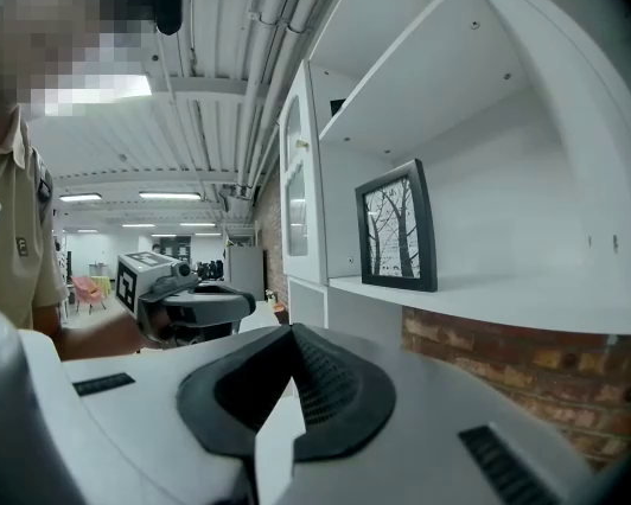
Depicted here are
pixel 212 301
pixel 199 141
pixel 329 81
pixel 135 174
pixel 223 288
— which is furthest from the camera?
pixel 135 174

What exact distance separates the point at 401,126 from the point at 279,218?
70.41 inches

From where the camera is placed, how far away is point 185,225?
347.0 cm

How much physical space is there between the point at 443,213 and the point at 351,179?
23.1 cm

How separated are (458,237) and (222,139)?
2730 mm

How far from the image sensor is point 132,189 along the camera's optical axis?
2327mm

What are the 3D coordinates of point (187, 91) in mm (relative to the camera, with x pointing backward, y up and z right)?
(-954, 1394, -1069)

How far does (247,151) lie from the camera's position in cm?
183.5

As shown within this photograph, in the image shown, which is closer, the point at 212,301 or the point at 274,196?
the point at 212,301

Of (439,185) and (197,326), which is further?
(439,185)

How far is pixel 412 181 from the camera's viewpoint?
7.66 inches

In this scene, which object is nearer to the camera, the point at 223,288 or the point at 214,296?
the point at 214,296

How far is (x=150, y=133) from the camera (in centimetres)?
140.7

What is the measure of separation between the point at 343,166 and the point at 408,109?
0.609 feet

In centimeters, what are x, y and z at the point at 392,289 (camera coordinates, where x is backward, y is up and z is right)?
(-21.9, -4.7, 9.6)

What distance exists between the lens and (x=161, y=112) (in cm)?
116.9

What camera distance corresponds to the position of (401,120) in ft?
0.983

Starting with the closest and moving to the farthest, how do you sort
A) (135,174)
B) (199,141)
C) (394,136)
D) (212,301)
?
(212,301)
(394,136)
(199,141)
(135,174)

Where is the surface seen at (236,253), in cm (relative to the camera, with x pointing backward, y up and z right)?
(-250.9, -2.1, -117.3)

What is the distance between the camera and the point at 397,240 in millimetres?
224

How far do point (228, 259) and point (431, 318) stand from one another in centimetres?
254.3

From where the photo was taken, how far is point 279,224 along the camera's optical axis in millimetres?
2009

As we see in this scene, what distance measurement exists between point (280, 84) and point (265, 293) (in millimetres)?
2570
